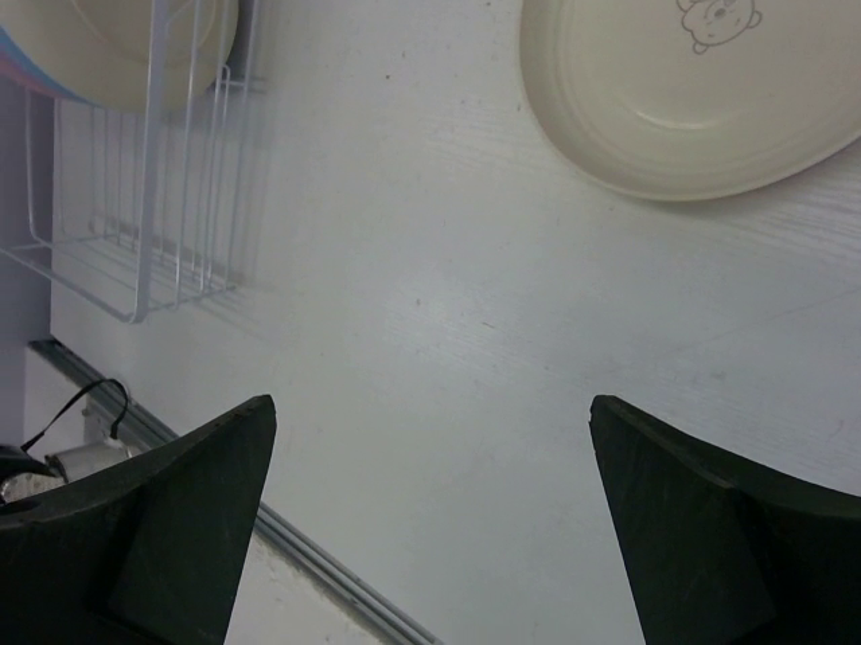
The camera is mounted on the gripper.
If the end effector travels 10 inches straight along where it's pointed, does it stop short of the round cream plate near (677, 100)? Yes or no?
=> no
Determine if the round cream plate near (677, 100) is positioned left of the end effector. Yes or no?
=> no
